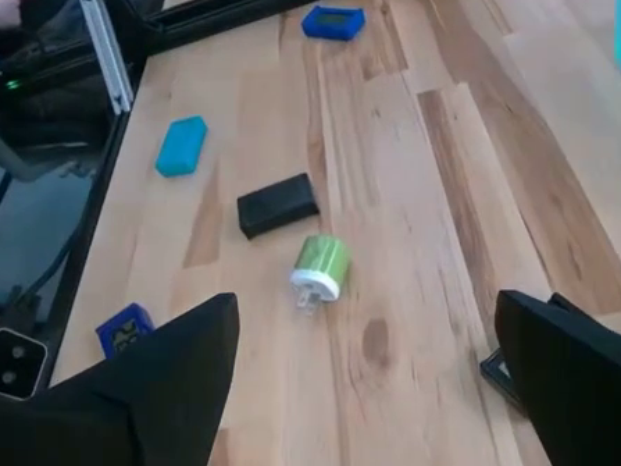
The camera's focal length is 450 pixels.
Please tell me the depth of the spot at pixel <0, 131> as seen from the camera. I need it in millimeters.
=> 1234
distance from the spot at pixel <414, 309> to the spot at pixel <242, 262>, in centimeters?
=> 14.0
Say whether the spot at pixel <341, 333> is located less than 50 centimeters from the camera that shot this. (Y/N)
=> Y
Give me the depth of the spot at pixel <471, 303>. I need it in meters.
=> 0.275
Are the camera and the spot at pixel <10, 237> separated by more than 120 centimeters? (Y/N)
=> Y
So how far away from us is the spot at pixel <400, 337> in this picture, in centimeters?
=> 27.8
